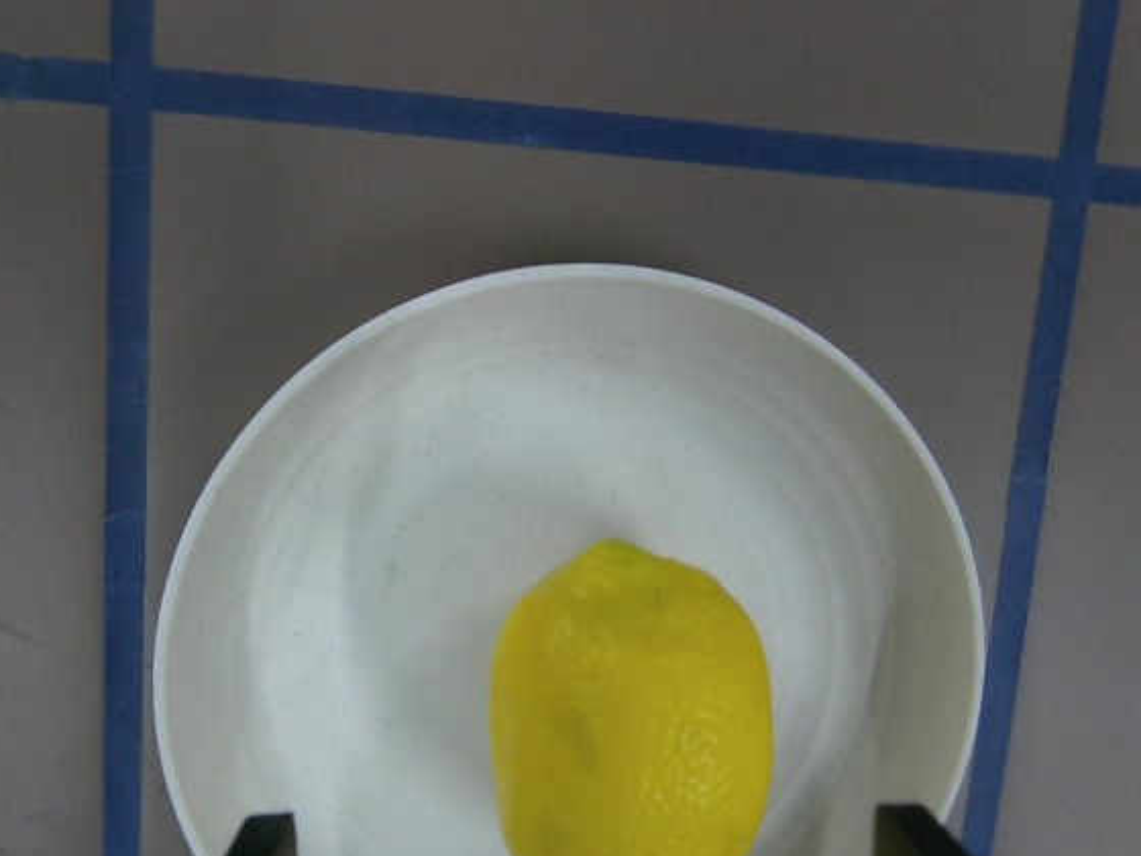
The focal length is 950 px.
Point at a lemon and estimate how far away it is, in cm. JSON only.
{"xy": [630, 671], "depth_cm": 18.6}
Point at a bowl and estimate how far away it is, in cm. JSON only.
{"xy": [526, 416], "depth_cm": 23.5}
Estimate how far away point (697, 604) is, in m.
0.194
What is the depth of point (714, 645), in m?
0.190
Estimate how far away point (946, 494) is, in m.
0.222
